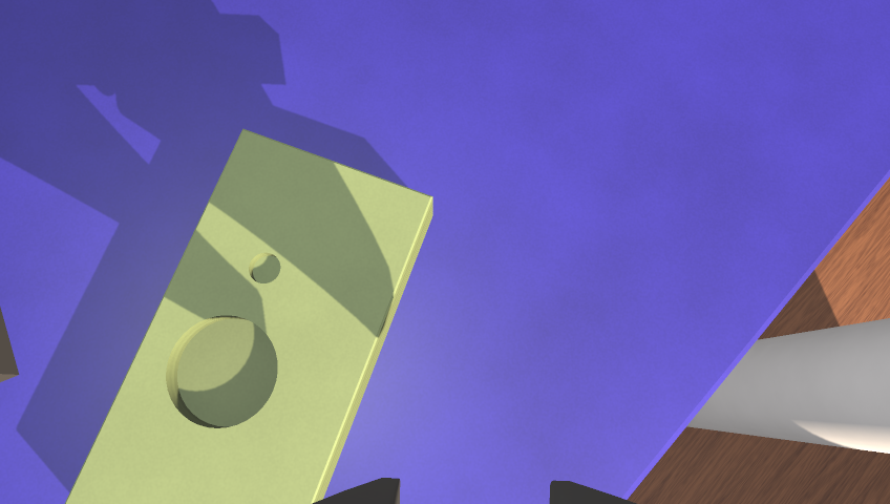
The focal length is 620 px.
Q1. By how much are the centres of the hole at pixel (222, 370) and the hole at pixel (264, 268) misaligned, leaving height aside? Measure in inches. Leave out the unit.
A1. 1

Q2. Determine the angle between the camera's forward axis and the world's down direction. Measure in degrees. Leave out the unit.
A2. 13

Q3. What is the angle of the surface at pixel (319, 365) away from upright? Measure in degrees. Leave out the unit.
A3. 90

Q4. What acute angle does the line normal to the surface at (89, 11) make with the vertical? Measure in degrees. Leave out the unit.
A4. 0

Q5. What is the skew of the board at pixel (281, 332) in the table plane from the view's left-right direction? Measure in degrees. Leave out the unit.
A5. 70

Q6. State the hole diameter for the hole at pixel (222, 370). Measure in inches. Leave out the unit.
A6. 1

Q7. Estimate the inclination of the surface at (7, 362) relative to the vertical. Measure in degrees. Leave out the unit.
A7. 0

